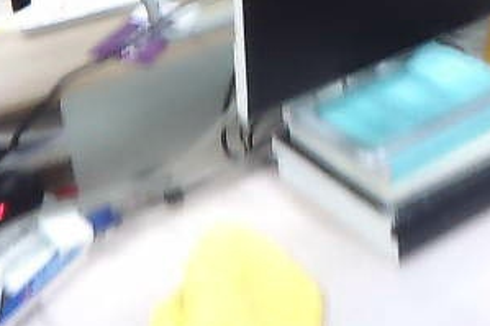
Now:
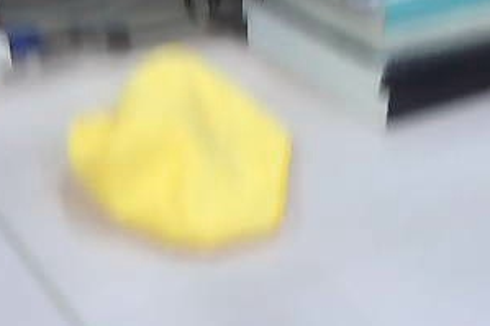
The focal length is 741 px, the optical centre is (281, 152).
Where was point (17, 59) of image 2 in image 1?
[97, 235]
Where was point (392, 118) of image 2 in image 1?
[403, 257]
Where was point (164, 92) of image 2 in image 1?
[218, 274]
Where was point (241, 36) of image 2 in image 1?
[274, 171]
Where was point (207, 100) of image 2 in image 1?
[251, 269]
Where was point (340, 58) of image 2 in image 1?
[356, 205]
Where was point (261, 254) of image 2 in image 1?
out of view
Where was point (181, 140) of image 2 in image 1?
out of view
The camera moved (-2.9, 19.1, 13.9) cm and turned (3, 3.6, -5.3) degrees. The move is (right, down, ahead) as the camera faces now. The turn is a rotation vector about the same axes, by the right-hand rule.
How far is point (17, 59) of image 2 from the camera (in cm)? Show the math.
In image 1: (97, 235)
Lens distortion: small
With the camera's turn undone = (97, 235) rotated by (-3, -3.6, 5.3) degrees = (36, 256)
Parallax in y = 256 - 59 = 197 px
Pixels from centre = 256 - 152 = 104 px
Depth = (focal length * move down - pixels from centre * move ahead) / parallax = (741 * 19.1 - 104 * 13.9) / 197 = (14153.1 - 1445.6) / 197 = 12707.5 / 197 = 64.5 cm
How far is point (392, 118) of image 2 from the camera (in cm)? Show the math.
In image 1: (403, 257)
Lens distortion: small
With the camera's turn undone = (403, 257) rotated by (-3, -3.6, 5.3) degrees = (345, 305)
Parallax in y = 305 - 118 = 187 px
Pixels from centre = 305 - 152 = 153 px
Depth = (focal length * move down - pixels from centre * move ahead) / parallax = (741 * 19.1 - 153 * 13.9) / 187 = (14153.1 - 2126.7) / 187 = 12026.4 / 187 = 64.3 cm
